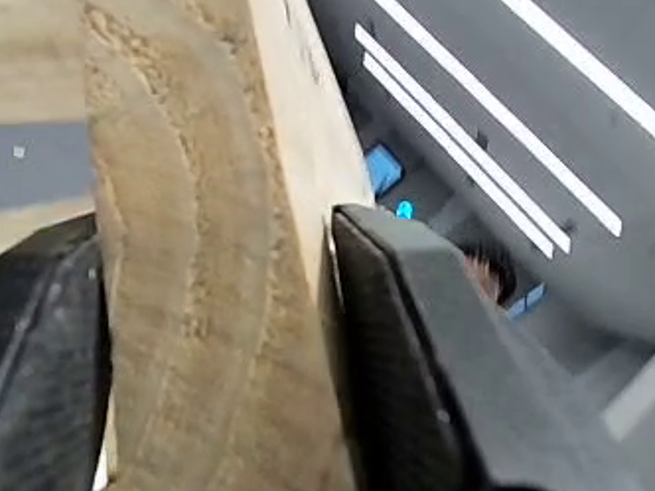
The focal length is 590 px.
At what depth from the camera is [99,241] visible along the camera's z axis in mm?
77

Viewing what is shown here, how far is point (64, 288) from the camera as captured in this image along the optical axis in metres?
0.066

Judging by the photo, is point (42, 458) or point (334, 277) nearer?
point (42, 458)

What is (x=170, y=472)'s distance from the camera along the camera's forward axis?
0.237ft

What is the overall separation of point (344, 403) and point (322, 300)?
12 millimetres

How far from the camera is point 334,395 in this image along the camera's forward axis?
70mm

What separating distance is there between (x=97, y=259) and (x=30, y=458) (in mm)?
26

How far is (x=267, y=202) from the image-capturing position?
7.7 centimetres

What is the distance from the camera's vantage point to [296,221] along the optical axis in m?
0.076

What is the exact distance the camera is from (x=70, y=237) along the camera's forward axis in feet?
0.244

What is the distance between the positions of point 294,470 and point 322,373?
11mm

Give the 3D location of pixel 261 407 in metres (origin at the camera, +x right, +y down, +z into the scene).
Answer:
(-0.008, 0.019, 0.071)

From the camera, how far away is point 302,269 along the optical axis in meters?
0.074

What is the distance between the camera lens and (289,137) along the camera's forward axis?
0.287 feet

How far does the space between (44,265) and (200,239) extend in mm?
19

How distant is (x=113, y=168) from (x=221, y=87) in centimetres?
1.9

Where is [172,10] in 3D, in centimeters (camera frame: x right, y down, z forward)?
(-2.3, -3.5, 8.4)

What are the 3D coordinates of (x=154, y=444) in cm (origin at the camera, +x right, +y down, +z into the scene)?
(-2.1, 2.4, 7.3)

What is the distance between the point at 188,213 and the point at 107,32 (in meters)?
0.032
